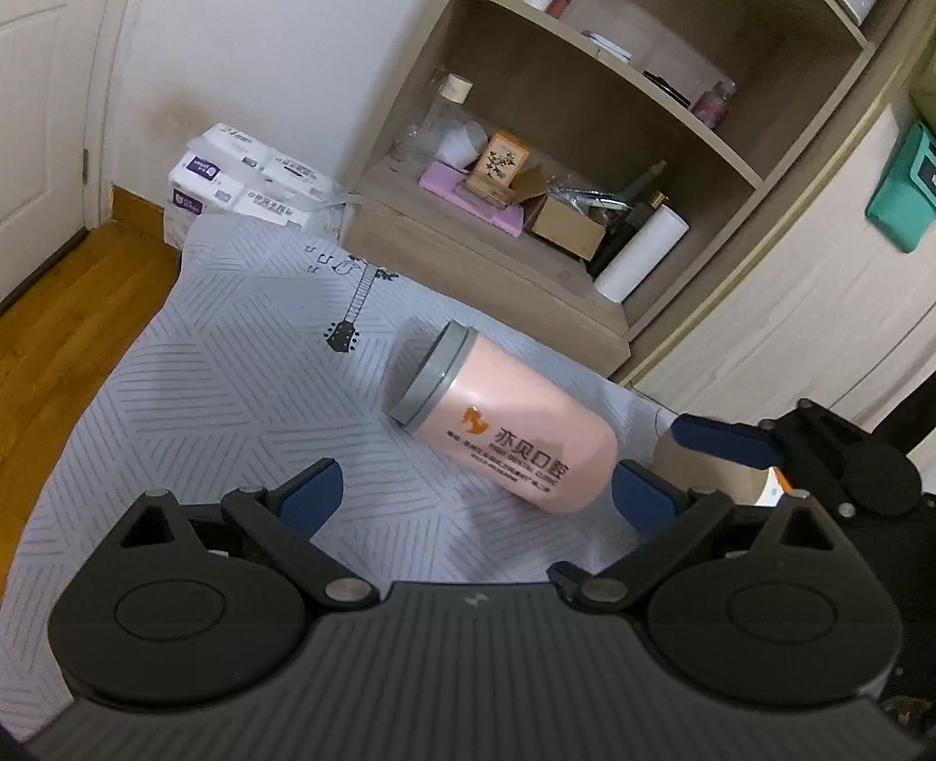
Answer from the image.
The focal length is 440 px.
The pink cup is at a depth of 19.2 centimetres.
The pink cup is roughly 5.6 centimetres across.
